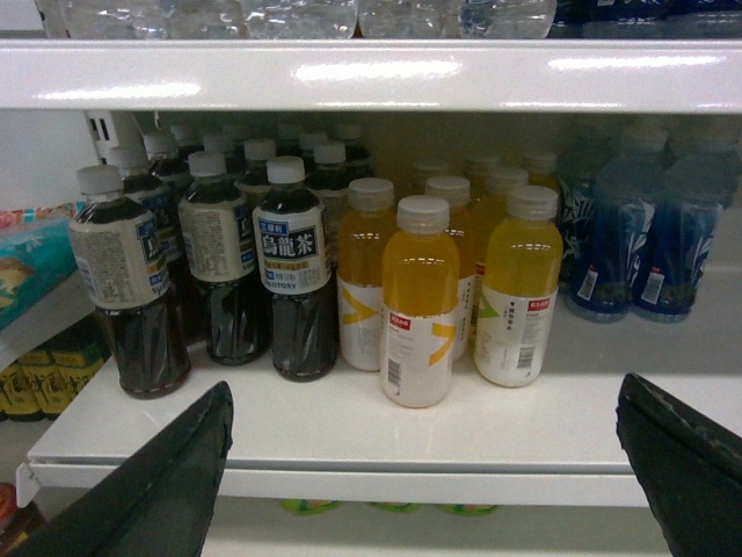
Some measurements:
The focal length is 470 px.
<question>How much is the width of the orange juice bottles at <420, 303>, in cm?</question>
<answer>That'd be about 6.0 cm.</answer>
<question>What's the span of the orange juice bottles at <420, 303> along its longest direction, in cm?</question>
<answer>I'd say 18.7 cm.</answer>
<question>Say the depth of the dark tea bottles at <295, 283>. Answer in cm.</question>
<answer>Depth: 39.7 cm.</answer>
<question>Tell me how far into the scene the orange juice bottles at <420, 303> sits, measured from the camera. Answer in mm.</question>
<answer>Roughly 366 mm from the viewpoint.</answer>
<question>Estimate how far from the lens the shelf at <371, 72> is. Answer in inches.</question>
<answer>I'd estimate 8.7 in.</answer>
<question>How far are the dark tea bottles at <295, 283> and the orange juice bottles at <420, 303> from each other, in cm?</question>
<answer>The distance is about 11.0 cm.</answer>
